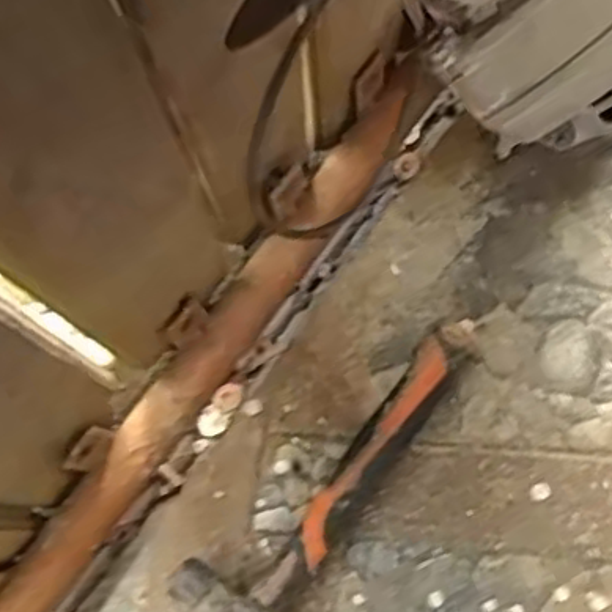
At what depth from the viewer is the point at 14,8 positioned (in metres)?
0.319

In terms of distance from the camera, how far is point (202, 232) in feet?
2.058

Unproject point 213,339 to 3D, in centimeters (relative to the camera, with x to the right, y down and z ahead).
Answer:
(-7.1, 2.5, 71.0)

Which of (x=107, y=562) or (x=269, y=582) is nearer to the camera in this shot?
(x=269, y=582)

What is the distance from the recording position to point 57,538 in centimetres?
67.9

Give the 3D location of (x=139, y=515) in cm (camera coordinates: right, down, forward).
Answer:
(-14.4, 18.2, 80.6)

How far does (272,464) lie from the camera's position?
26.69 inches

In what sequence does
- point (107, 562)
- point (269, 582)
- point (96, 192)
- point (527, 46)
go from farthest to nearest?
point (107, 562) → point (269, 582) → point (96, 192) → point (527, 46)

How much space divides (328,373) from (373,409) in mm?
46

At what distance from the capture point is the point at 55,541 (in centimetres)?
67.8

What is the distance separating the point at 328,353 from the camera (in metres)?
0.706

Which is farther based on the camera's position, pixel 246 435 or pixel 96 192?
pixel 246 435

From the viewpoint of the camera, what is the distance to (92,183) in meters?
0.440

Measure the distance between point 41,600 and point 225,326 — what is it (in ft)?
0.773

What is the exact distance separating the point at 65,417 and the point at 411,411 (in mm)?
236

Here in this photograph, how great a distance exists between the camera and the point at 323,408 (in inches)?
26.72

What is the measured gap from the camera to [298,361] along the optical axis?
71.3 cm

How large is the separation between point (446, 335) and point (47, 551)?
327mm

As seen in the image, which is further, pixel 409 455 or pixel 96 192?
pixel 409 455

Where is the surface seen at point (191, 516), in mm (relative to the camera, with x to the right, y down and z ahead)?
(-83, 154, 675)

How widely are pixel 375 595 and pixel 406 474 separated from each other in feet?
0.279

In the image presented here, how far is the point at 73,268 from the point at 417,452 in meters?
0.290

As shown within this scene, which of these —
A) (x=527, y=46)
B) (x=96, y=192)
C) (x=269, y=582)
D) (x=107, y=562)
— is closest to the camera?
(x=527, y=46)
